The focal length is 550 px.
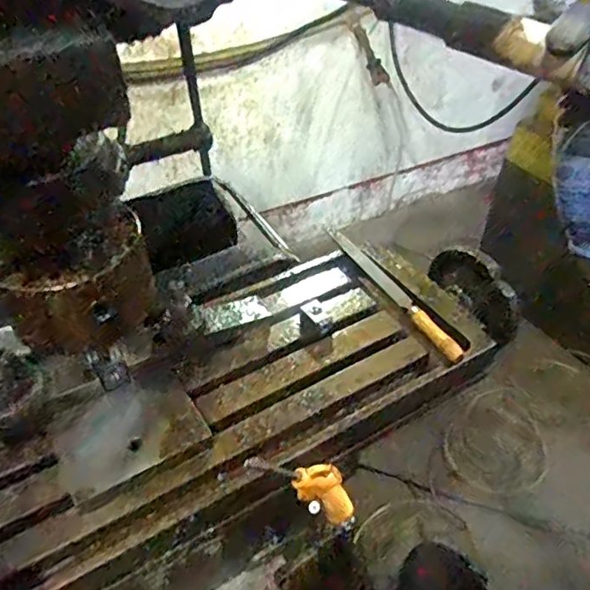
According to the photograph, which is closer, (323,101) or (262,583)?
(262,583)

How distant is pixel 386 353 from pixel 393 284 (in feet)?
0.415

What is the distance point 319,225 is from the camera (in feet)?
7.367

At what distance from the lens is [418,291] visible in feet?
2.298

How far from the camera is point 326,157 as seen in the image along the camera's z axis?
81.98 inches

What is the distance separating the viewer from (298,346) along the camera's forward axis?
0.621 meters

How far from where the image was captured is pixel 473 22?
0.308 metres

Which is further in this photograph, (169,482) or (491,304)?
(491,304)

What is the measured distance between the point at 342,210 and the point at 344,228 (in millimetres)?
97

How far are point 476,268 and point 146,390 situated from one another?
45.5 centimetres

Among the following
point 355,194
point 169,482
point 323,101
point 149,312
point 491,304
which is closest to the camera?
point 169,482

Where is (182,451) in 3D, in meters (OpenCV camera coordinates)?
(-0.104, 0.146, 0.513)

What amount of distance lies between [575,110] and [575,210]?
0.053 metres

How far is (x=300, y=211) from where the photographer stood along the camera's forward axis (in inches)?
85.86

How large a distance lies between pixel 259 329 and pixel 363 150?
1.713m

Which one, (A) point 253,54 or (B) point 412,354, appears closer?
(B) point 412,354

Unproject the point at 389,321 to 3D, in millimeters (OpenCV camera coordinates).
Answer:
(112, 32, 655)

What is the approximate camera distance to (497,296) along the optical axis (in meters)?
0.727

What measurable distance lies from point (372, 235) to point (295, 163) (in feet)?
1.954

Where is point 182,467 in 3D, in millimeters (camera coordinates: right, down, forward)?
(-103, 159, 508)

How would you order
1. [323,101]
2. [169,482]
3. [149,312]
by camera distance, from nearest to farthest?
[169,482] → [149,312] → [323,101]

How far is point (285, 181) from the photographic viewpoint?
79.31 inches

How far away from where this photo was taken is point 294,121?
6.312 ft
